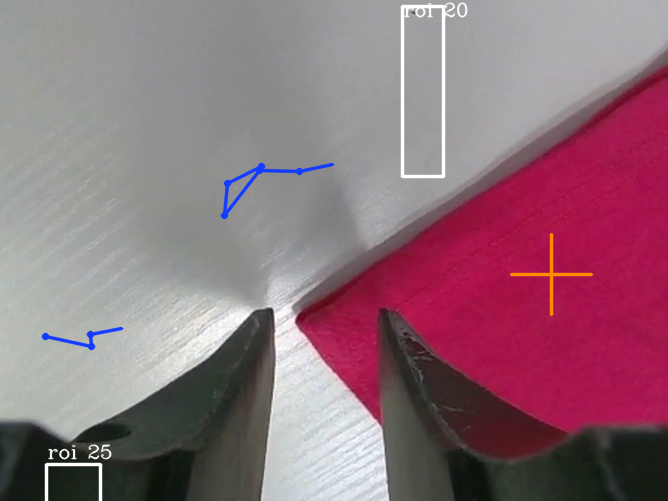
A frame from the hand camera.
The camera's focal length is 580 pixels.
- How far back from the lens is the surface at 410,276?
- 162 mm
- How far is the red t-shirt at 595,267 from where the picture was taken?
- 171 mm
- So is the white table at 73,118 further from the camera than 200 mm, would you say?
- no
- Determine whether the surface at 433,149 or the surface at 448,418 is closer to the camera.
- the surface at 448,418
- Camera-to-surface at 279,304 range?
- 158 mm
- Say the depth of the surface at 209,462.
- 74 mm
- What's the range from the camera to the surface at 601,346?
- 182 mm
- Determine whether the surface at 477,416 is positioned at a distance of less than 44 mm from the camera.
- no
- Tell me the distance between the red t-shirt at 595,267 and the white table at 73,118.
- 147 mm
